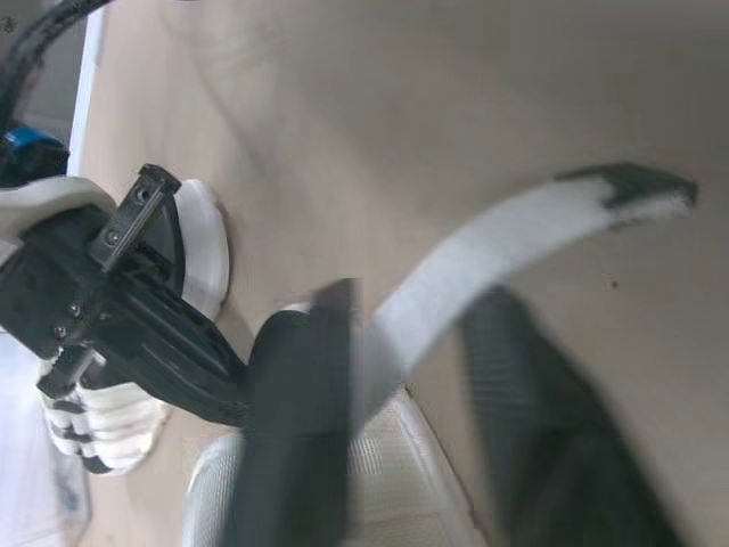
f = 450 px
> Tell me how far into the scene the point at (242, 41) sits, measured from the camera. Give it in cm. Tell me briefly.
The point at (242, 41) sits 23.7 cm from the camera.
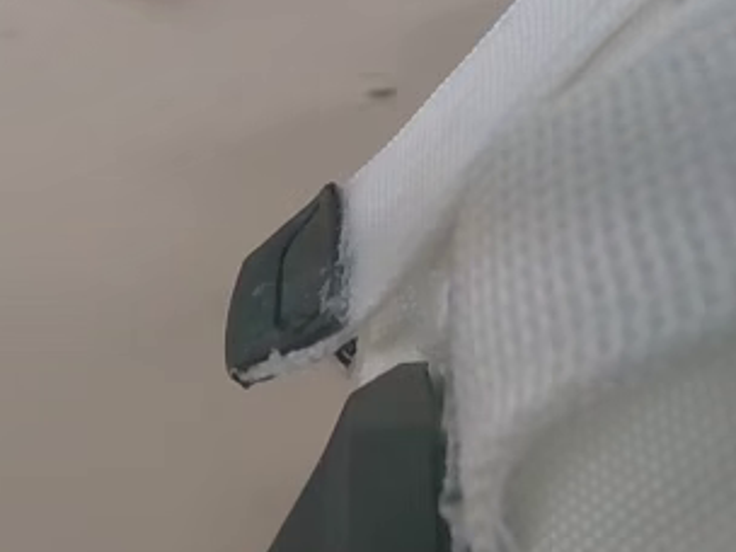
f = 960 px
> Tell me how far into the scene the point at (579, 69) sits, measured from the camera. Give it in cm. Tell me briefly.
The point at (579, 69) sits 8.1 cm from the camera.
